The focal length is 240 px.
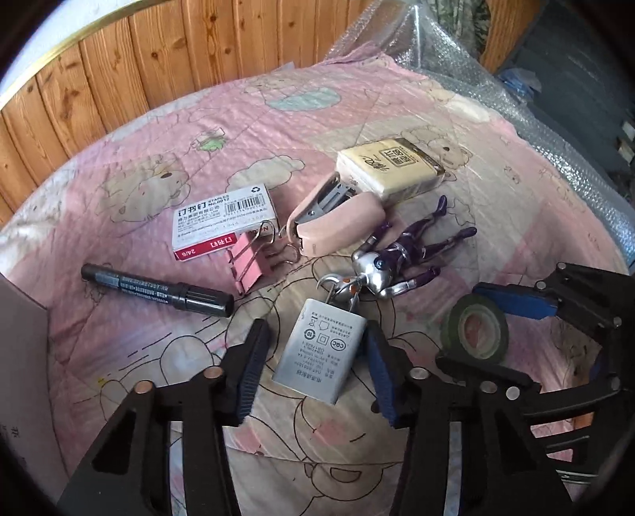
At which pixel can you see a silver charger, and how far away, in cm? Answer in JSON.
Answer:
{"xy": [321, 353], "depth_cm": 10.2}

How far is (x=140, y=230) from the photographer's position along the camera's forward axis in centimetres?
15.7

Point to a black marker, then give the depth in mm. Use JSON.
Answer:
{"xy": [158, 291], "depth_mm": 120}

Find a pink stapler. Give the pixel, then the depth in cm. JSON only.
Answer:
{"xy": [337, 226], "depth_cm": 13.7}

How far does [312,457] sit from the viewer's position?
0.289 feet

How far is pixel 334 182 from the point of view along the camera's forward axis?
15.8 centimetres

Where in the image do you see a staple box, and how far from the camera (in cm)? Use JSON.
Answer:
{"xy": [224, 222], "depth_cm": 14.2}

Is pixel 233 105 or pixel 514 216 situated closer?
pixel 514 216

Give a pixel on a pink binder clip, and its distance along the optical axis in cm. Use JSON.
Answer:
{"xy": [249, 258], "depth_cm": 13.2}

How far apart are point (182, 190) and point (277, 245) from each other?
106 mm

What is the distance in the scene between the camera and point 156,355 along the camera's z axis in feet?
0.360

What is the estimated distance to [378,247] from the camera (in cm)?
15.2

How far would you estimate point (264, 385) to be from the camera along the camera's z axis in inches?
4.23

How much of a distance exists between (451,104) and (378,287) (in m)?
0.425

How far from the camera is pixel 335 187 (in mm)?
157

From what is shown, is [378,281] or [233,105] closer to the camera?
[378,281]

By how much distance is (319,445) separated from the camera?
9.1cm

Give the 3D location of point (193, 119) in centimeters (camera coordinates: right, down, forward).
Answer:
(-16.3, -19.5, 26.2)

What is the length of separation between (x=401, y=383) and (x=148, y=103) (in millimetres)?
507

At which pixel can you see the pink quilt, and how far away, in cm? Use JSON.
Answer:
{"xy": [277, 131], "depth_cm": 23.0}

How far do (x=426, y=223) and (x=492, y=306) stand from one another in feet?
0.243

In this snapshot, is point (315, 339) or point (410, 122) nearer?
point (315, 339)

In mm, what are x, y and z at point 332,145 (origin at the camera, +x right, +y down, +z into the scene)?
(18, -113, 217)
